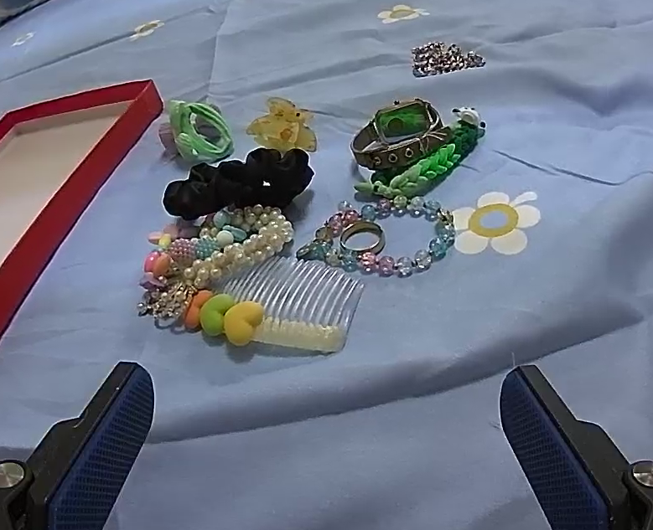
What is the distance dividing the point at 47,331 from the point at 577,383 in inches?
10.56

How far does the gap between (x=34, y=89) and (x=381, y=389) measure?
58.3cm

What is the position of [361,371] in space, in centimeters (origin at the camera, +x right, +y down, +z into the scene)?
(1.4, 4.3, 20.3)

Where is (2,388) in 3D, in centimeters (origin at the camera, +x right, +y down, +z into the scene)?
(-17.6, 7.0, 23.7)

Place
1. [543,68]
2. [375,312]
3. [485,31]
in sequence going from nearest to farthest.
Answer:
1. [375,312]
2. [543,68]
3. [485,31]

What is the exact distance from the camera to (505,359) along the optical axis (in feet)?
0.634

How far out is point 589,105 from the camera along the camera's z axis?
0.297m

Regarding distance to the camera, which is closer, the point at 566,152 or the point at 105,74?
the point at 566,152

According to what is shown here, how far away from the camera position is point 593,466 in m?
0.076

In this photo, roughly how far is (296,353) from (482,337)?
0.079 m

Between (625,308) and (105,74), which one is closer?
(625,308)

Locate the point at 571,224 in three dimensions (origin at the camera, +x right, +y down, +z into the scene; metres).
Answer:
(0.116, -0.018, 0.225)

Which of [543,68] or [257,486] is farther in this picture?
[543,68]

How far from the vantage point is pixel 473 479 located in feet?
0.548

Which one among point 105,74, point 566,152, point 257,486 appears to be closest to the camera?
point 257,486

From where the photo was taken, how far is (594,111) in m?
0.292

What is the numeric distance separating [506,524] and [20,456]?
0.206 metres

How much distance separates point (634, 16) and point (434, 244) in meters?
0.341

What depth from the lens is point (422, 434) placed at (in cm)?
18.2

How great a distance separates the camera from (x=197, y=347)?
23.3 cm

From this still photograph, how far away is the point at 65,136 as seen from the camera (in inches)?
17.12

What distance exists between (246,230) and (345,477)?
0.145 meters

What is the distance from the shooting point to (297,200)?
296 mm
